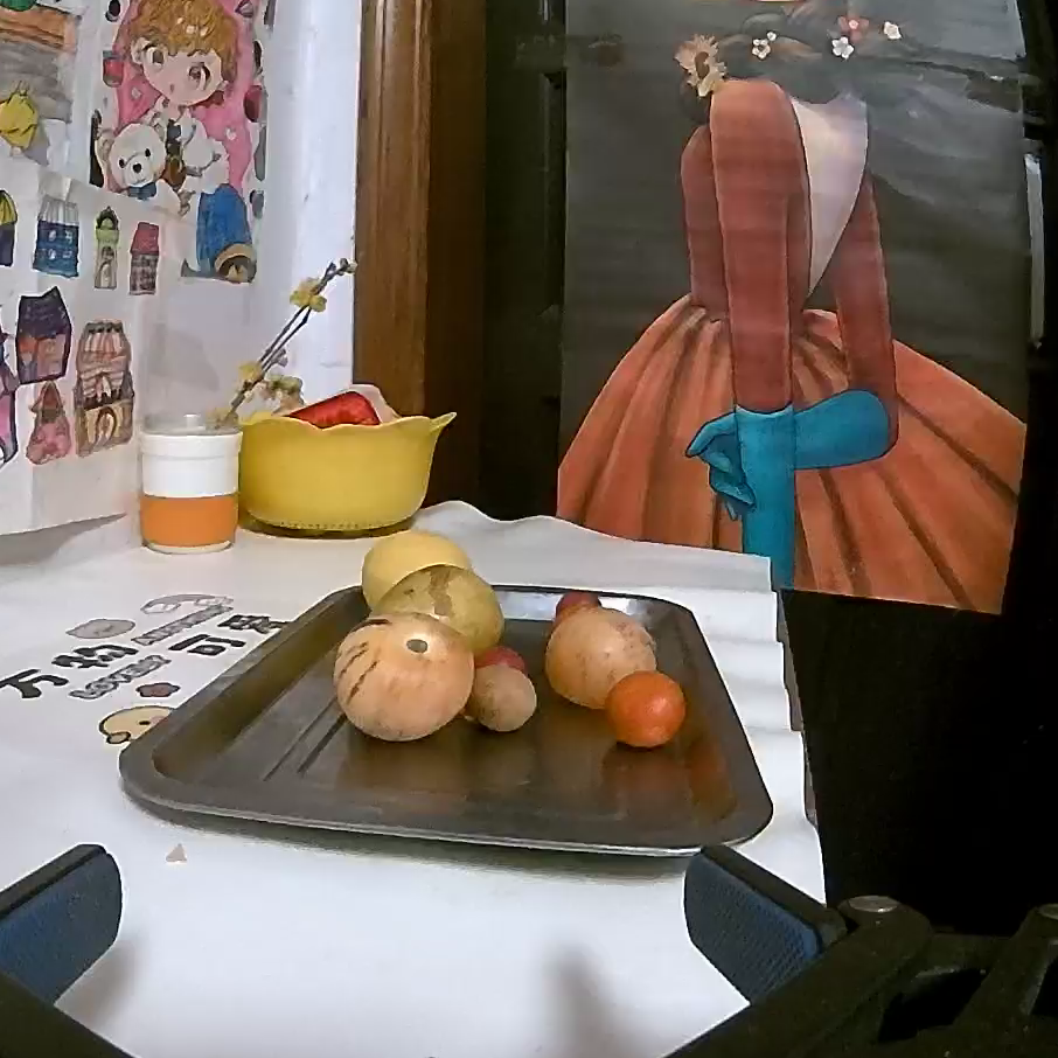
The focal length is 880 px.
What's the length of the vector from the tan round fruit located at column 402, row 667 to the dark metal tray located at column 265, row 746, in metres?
0.060
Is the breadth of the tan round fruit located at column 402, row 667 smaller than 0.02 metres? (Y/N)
N.
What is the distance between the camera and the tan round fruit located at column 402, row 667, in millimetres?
317
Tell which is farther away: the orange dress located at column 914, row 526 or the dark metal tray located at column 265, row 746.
orange dress
